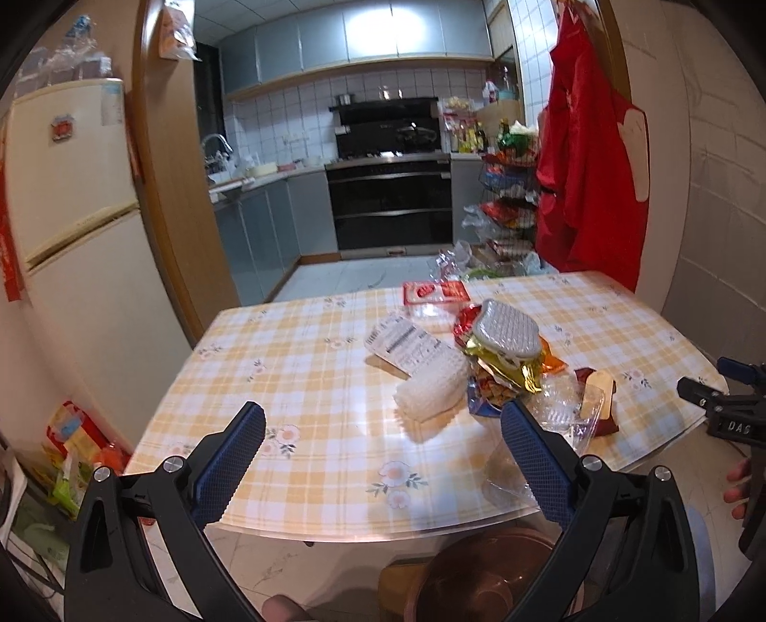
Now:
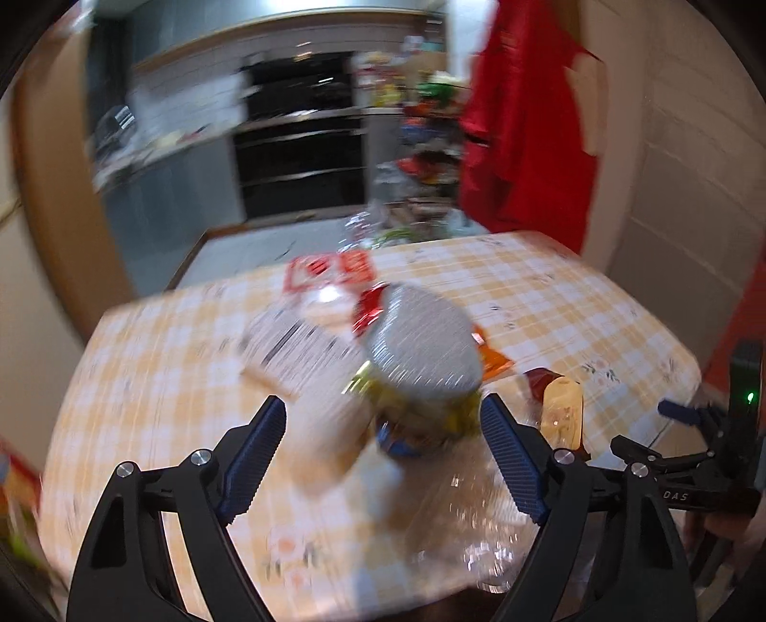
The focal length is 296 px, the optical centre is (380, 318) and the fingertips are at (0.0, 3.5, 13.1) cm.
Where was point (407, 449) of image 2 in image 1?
[490, 412]
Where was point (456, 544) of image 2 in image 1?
[520, 480]
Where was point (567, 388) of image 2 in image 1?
[603, 377]
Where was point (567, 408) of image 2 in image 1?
[602, 390]
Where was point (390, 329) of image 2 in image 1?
[487, 321]
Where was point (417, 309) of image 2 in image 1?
[503, 313]
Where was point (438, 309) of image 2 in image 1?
[518, 315]
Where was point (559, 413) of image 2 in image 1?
[596, 393]
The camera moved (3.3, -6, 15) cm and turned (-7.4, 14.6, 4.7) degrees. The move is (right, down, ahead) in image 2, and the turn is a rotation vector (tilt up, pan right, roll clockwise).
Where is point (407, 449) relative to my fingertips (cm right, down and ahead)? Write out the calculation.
Same point in image 1: (490, 412)
Lens distortion: small
With the camera's turn undone = (490, 412) rotated by (7.4, -14.6, -4.7) degrees = (413, 362)
Shift in y = 362 − 449 = -87 px
Pixels from centre = 362 − 318 = 44 px
Depth = (focal length × move down − pixels from centre × move ahead) / shift = (296 × (-6) − 44 × 15) / (-87) = (-1776 − 660) / (-87) = -2436 / (-87) = 28.0 cm
Right of the camera ≈ 2.7 cm
Down from the camera ≈ 13.5 cm
Offset = (right, down, depth) − fingertips = (2.7, 13.5, 28.0) − (0.0, 3.5, 13.1) = (2.7, 10.0, 14.9) cm
If I closed now, would that point be between the fingertips? no
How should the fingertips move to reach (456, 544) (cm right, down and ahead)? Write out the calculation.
Same point in image 1: (520, 480)
Lens distortion: too large to triangulate
Depth by eye ≈ 21.1 cm
Right of the camera ≈ 7.1 cm
Down from the camera ≈ 21.4 cm
Offset = (right, down, depth) − fingertips = (7.1, 21.4, 21.1) − (0.0, 3.5, 13.1) = (7.1, 17.9, 8.0) cm
If I closed now, would that point be between the fingertips? no
